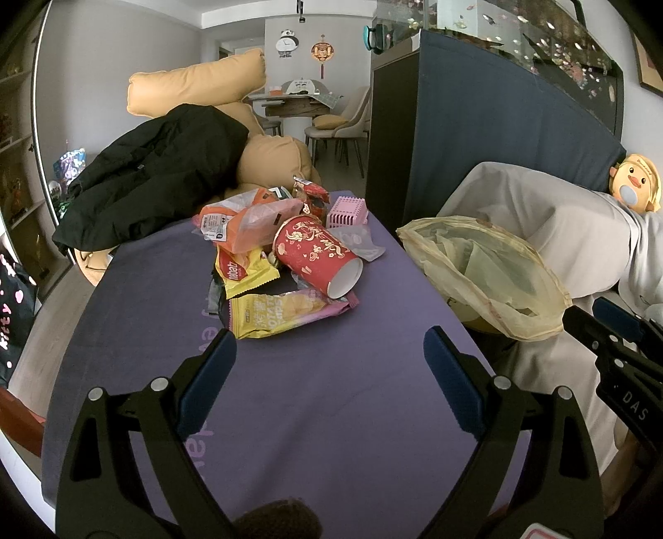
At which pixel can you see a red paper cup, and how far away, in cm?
[316,255], 25.0 cm

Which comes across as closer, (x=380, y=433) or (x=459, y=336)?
(x=380, y=433)

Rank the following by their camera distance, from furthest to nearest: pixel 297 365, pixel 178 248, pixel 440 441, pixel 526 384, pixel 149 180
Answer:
1. pixel 149 180
2. pixel 178 248
3. pixel 526 384
4. pixel 297 365
5. pixel 440 441

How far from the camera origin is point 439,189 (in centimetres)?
51.5

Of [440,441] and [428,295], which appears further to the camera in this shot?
[428,295]

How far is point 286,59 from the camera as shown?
3079 mm

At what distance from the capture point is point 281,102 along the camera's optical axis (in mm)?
2316

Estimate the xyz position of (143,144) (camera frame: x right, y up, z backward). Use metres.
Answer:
(-0.576, 0.375, -0.568)

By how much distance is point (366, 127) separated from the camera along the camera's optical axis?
2.128 meters

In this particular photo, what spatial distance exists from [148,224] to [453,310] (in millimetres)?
574

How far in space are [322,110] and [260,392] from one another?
8.780ft

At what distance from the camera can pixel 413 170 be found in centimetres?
49.0

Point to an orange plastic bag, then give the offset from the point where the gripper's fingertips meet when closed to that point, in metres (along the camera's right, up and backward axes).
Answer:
(248,218), offset (-0.093, 0.089, -0.152)

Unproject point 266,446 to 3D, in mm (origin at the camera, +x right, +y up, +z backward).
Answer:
(-48, -142, -158)

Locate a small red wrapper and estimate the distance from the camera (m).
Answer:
(313, 194), 0.390 m

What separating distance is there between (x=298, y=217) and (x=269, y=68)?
4.344 metres

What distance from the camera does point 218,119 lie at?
67.0 centimetres

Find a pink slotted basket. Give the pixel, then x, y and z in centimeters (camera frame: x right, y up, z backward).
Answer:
[348, 211], at (3.1, 8.4, -39.8)

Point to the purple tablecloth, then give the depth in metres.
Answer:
(331, 414), 0.182 metres

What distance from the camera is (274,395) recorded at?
0.644ft

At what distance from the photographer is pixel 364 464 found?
14.6cm

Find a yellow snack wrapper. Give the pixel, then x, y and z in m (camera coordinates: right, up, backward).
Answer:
(245, 270), at (-0.100, -0.006, -0.293)
